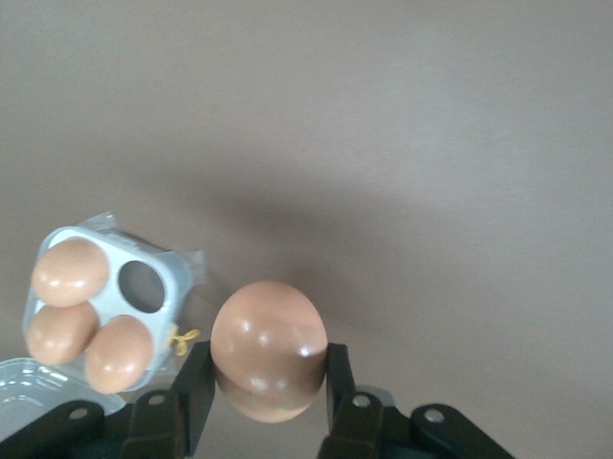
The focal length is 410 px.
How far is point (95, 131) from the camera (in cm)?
30.7
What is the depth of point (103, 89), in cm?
30.2
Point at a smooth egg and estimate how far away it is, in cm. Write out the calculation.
Position in the image: (269, 339)
Edges: (269, 281), (269, 421)
Apparent size = 421 - 281 = 140 px
Actual size ≈ 5.1 cm
Depth = focal length × actual size / apparent size = 410 × 5.1 / 140 = 14.9 cm
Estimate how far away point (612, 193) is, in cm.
26.2
